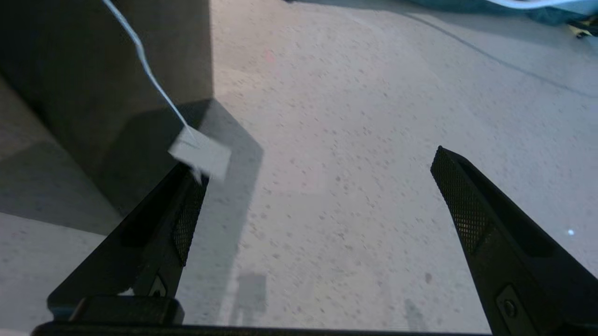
Checking: how far is the surface at (x=407, y=178) from the surface at (x=497, y=207) in metres? Answer in JSON. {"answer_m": 0.156}
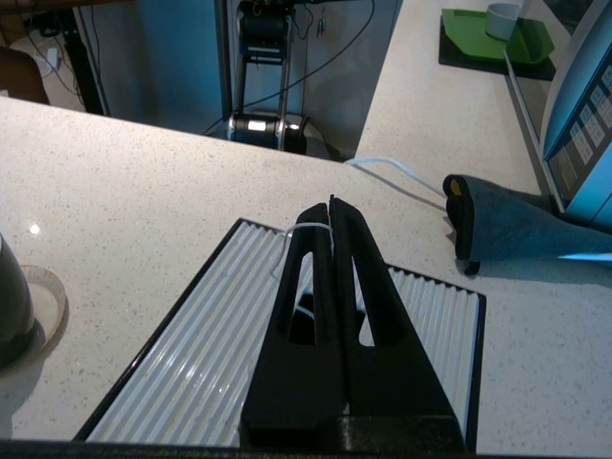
Checking: how far is the ribbed tray @ (x=204, y=357) from the coaster @ (x=46, y=308) in metres? Answer in JSON. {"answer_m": 0.258}
